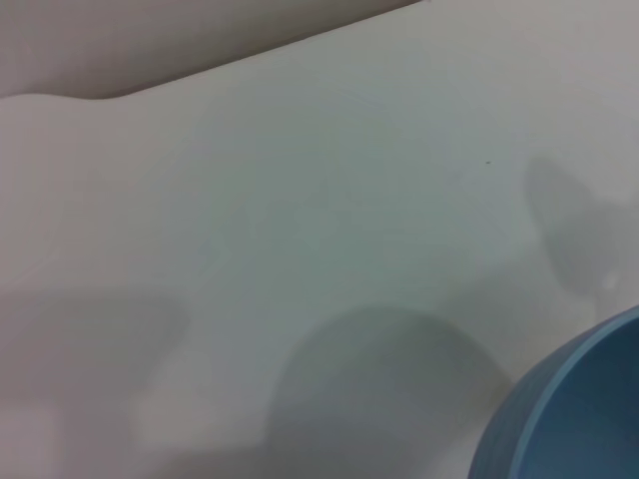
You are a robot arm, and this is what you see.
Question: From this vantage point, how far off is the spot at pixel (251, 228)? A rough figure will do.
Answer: approx. 34 centimetres

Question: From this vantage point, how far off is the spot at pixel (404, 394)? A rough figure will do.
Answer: approx. 32 centimetres

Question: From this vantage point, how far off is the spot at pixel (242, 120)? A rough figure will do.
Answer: approx. 38 centimetres

